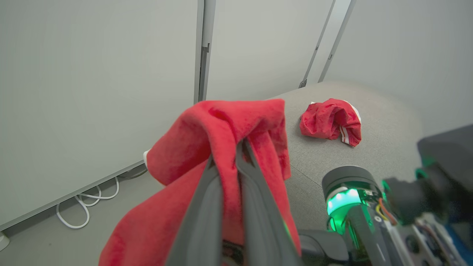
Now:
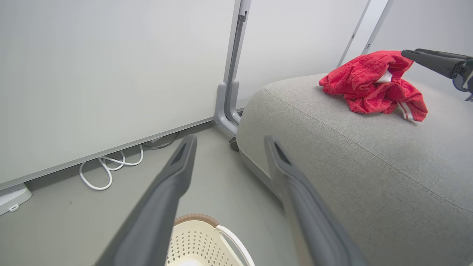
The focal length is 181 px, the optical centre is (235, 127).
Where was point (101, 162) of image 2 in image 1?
[78, 199]
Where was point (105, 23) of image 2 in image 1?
[68, 76]
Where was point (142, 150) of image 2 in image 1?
[118, 182]
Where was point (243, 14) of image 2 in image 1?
[206, 46]
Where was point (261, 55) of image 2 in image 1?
[228, 78]
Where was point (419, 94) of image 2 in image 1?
[358, 124]
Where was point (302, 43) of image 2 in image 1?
[267, 62]
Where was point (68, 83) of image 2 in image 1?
[37, 135]
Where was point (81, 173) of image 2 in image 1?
[58, 212]
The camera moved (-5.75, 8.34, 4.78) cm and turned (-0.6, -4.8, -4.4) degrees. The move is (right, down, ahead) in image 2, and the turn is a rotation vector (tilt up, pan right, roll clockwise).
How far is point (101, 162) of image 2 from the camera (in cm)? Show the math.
Same point in image 1: (78, 199)
Lens distortion: too large to triangulate
Depth by eye ≈ 60.0 cm
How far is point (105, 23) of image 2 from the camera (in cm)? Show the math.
Same point in image 1: (68, 76)
Lens distortion: too large to triangulate
Depth by eye ≈ 39.7 cm
